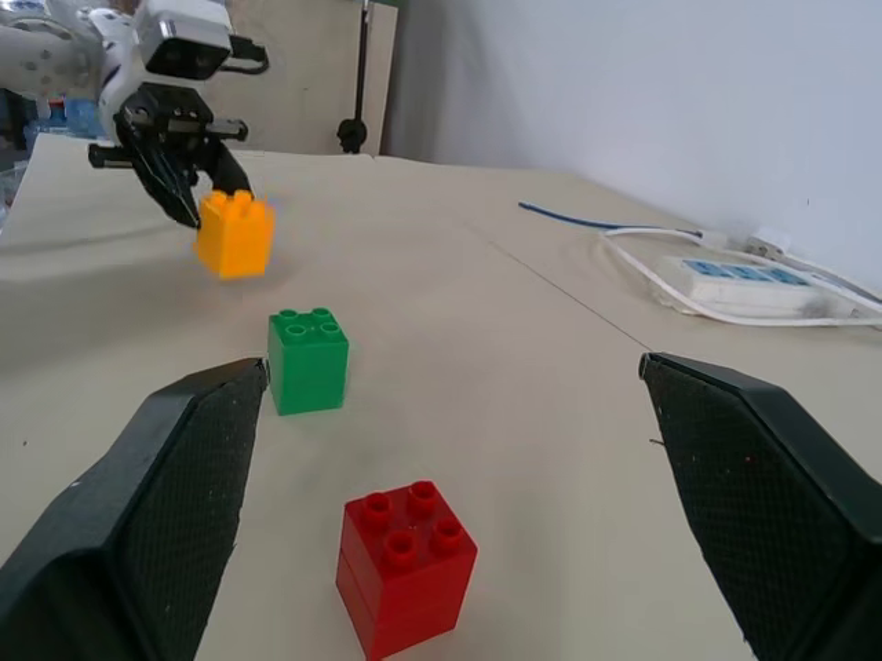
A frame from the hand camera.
Question: nearer the camera? the orange-yellow cube at (234, 240) or the green cube at (308, 340)
Answer: the green cube

Question: Can the hand, opened 0.02 m, get around the orange-yellow cube at (234, 240)? Reply YES or NO.
Answer: NO

